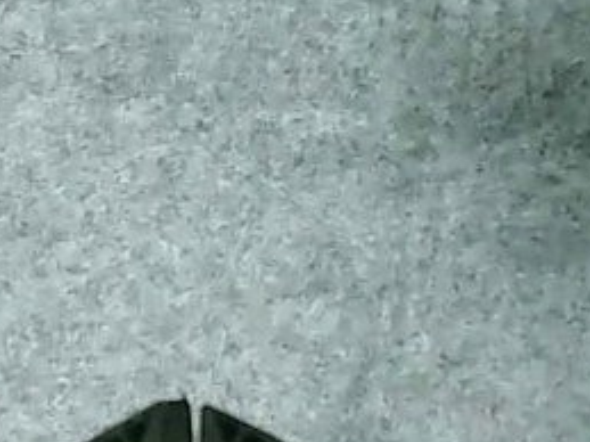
Along the camera's viewing axis, point (253, 183) is 7.5 in out.
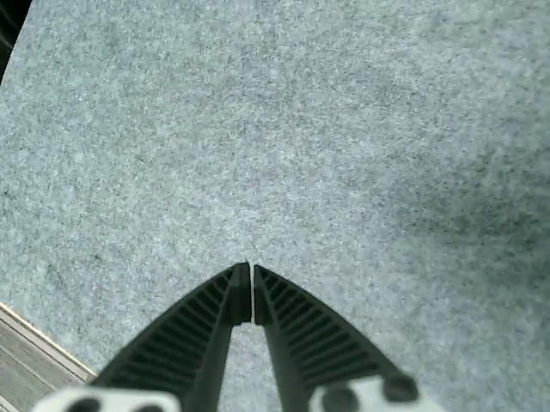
Along the camera's viewing axis, point (298, 160) is 8.4 in out.
